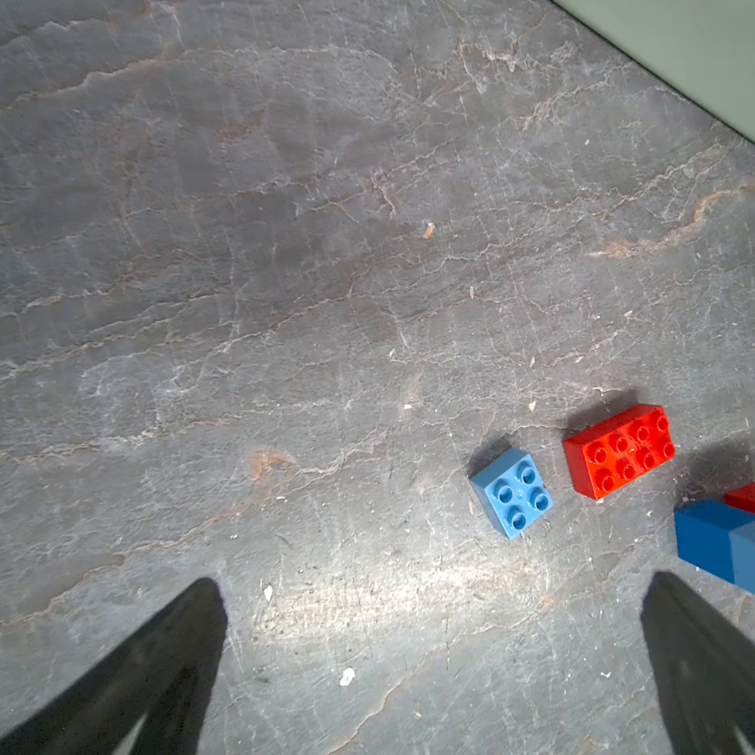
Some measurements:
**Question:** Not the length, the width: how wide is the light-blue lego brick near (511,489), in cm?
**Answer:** around 3.4 centimetres

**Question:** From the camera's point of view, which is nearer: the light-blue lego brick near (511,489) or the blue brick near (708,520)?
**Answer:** the light-blue lego brick

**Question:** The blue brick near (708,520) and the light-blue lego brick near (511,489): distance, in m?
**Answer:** around 0.144 metres

